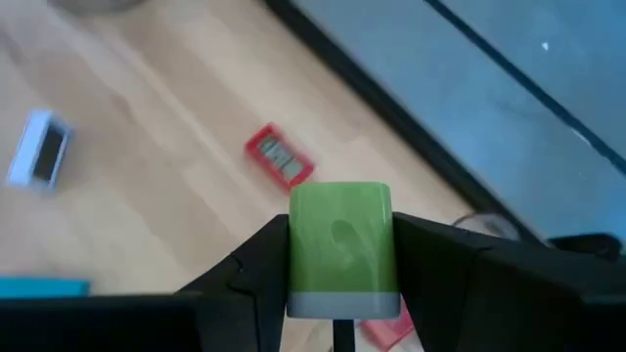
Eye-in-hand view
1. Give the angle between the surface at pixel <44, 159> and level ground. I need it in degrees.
90 degrees
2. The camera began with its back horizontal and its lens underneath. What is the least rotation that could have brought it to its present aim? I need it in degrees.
19 degrees
